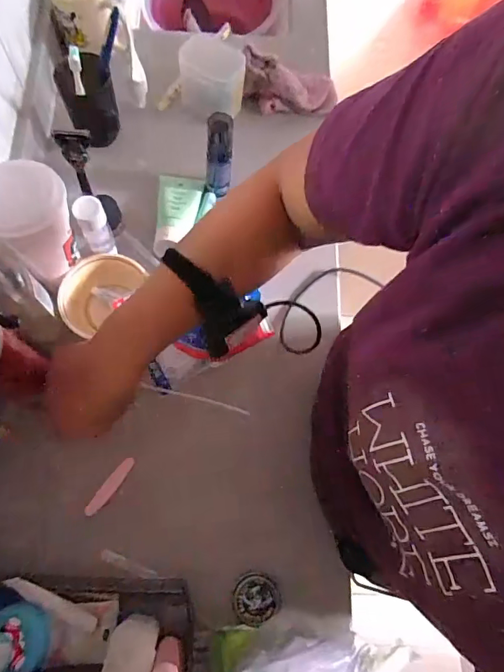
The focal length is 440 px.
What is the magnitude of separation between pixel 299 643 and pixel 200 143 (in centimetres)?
68.9

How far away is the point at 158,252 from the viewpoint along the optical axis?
23.38 inches

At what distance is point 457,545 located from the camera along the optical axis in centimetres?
24.0

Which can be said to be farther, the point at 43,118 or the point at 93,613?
the point at 43,118

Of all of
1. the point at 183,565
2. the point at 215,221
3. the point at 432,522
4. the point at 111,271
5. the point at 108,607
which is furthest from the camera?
the point at 111,271

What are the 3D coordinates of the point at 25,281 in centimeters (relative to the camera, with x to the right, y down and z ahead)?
(-24.4, -5.8, 45.5)

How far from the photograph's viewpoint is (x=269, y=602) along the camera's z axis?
465mm

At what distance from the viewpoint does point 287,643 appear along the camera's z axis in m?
0.410

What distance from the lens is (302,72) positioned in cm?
68.9

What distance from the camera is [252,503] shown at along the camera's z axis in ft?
1.794

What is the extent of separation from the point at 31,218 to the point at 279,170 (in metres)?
0.258

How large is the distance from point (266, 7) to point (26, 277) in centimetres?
90.3

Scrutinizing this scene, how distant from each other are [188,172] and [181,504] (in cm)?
52.8

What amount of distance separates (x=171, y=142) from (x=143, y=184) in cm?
10.2

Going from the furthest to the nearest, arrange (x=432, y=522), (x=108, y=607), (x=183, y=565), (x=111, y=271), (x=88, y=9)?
1. (x=88, y=9)
2. (x=111, y=271)
3. (x=183, y=565)
4. (x=108, y=607)
5. (x=432, y=522)

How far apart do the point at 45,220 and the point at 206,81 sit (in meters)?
0.346

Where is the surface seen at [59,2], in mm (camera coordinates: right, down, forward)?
(-267, -460, 612)

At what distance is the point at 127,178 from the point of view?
25.07 inches

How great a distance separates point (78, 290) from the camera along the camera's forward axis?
21.70 inches

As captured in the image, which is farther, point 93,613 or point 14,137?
point 14,137

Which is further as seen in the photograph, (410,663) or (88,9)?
(88,9)

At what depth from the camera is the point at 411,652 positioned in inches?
17.13

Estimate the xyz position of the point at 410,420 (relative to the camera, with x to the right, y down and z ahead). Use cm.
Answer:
(8.9, 4.8, 25.0)
